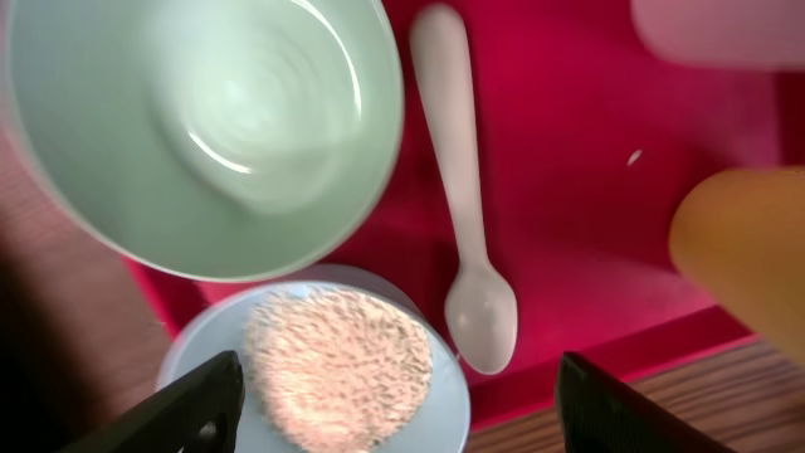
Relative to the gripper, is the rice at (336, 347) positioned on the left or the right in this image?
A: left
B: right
A
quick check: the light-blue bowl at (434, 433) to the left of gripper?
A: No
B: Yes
A
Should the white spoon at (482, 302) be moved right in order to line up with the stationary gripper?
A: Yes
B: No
B
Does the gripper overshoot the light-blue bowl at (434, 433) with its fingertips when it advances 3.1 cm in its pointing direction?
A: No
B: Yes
A
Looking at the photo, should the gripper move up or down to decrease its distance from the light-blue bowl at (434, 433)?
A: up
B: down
B
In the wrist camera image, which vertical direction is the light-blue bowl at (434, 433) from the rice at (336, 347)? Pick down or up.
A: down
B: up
A
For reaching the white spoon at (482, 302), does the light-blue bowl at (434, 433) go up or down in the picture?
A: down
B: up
B
